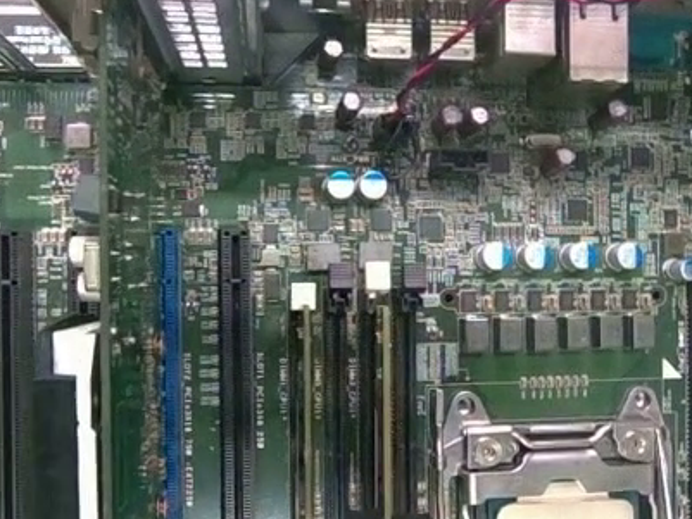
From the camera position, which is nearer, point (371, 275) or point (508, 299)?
point (371, 275)

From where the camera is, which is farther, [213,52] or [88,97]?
[88,97]

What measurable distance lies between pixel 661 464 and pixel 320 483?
0.104 m

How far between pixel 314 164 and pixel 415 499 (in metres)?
0.103

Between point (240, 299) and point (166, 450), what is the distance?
0.046m

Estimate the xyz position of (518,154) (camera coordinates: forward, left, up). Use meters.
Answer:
(0.209, -0.052, 0.032)

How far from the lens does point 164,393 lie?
18.2 cm

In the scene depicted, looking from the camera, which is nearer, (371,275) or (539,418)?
(371,275)

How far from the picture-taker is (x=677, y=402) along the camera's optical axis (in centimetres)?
21.1

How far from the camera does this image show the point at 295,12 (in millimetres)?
187

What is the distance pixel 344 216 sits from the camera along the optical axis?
20.2 cm

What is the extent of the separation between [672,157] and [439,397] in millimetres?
105

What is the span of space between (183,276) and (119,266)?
62 mm

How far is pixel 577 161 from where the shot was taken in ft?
0.690

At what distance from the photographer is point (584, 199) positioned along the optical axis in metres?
0.209

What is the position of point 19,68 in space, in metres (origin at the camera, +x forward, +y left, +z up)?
(0.187, 0.089, 0.052)

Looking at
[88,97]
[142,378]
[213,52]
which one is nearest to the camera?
[142,378]

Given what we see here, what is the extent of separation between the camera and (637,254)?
0.668 ft

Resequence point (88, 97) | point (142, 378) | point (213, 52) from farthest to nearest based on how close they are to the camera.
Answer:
1. point (88, 97)
2. point (213, 52)
3. point (142, 378)

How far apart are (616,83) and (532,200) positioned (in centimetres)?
4.2

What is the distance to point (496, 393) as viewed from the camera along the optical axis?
205mm

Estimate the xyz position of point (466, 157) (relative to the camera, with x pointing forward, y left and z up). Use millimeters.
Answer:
(202, -35, 30)

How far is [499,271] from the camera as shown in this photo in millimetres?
206
